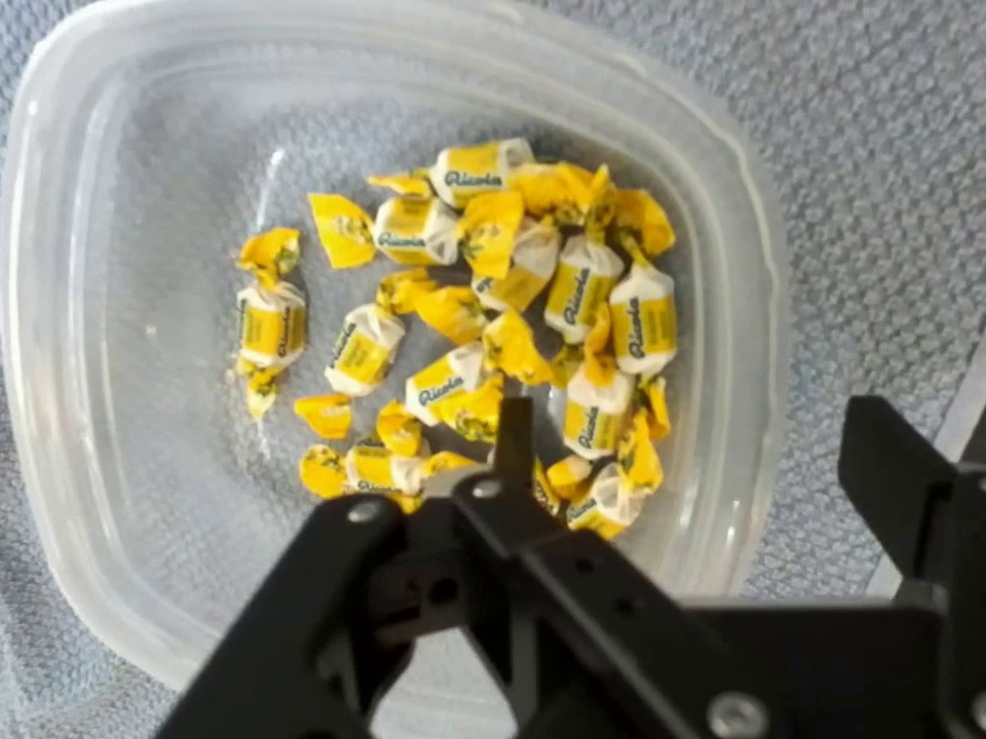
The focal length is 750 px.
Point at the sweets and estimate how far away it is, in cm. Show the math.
Pixel: (582, 293)
Edge pixels: (554, 328), (603, 241)
Size in the image = √((603 - 554)² + (328 - 241)²) = 100 px
Real size ≈ 2.4 cm
Distance from the camera = focal length · real size / size in the image = 750 · 2.4 / 100 = 18.0 cm
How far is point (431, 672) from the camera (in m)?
0.248
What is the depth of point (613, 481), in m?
0.191
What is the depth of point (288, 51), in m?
0.186
